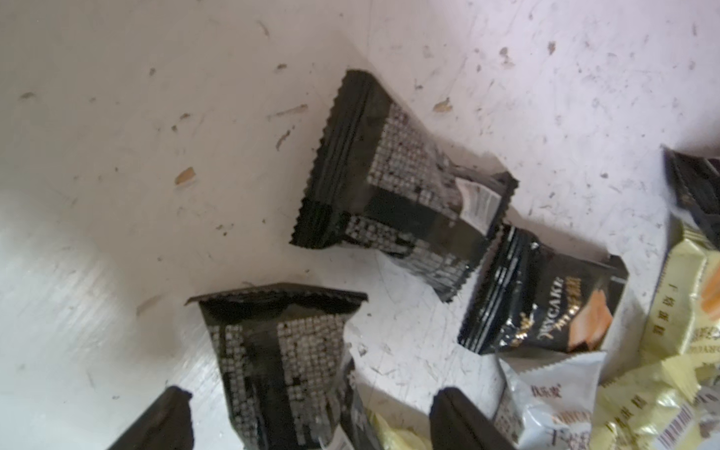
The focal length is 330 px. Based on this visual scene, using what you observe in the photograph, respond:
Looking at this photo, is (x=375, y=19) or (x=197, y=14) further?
(x=375, y=19)

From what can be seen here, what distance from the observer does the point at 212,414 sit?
0.369 feet

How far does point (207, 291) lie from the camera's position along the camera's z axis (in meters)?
0.103

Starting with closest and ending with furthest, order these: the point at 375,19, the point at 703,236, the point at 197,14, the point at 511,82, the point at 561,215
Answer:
1. the point at 197,14
2. the point at 375,19
3. the point at 511,82
4. the point at 561,215
5. the point at 703,236

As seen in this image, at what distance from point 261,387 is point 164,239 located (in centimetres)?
5.0

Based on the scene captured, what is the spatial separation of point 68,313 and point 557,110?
191 mm

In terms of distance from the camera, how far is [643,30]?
0.163 m

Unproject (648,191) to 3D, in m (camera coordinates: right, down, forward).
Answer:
(0.143, -0.017, 0.190)

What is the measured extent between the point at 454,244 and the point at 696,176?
147mm

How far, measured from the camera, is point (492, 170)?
5.66 inches

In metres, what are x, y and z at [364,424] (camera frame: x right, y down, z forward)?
(0.001, 0.063, 0.115)

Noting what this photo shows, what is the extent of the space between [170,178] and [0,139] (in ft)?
0.134

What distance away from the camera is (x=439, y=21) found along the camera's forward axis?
4.68 inches

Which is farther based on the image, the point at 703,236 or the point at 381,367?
the point at 703,236

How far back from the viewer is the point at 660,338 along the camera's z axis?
8.36 inches

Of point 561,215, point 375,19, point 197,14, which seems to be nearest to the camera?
point 197,14

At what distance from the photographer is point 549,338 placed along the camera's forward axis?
0.159m

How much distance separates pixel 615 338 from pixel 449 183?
0.541 ft

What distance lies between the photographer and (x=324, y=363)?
0.308ft

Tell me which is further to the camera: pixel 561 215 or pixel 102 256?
pixel 561 215

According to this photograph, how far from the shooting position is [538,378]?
0.163m

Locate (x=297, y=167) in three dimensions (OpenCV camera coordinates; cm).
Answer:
(-2.1, -1.8, 10.9)

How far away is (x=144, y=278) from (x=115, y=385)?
0.112 ft
